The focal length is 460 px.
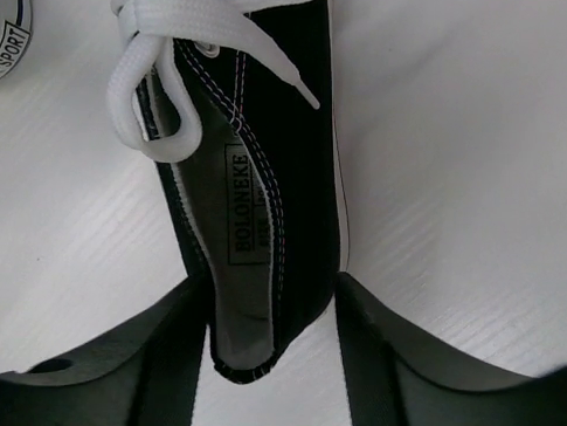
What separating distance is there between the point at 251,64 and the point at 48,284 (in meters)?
0.168

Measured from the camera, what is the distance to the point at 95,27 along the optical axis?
0.698 ft

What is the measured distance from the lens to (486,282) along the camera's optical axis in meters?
0.188

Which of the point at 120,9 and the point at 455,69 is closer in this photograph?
the point at 120,9

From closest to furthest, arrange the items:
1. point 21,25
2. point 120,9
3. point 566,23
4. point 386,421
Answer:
1. point 386,421
2. point 120,9
3. point 566,23
4. point 21,25

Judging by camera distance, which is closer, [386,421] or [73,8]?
[386,421]

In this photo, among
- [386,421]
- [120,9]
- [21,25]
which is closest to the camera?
[386,421]

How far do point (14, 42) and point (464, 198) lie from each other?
0.212m

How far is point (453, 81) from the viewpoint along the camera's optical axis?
184mm

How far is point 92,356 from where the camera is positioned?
7.7cm

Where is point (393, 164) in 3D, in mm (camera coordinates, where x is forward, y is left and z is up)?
(192, -46, 20)

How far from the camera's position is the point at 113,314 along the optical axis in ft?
0.735

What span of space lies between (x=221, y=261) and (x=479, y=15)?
138 millimetres

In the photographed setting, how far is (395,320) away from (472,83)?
122 mm

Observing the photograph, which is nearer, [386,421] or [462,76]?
[386,421]

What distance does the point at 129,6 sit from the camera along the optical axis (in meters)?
0.110

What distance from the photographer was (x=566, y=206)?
18.0 cm

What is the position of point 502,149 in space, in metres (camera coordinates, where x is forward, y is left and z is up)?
(0.183, -0.087, 0.025)

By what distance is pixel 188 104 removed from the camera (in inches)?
4.87

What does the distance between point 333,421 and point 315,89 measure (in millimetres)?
147

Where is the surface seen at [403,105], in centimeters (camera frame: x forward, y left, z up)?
(18.9, -4.9, 4.4)

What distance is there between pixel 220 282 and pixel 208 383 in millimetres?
95

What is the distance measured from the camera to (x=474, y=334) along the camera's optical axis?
191 mm
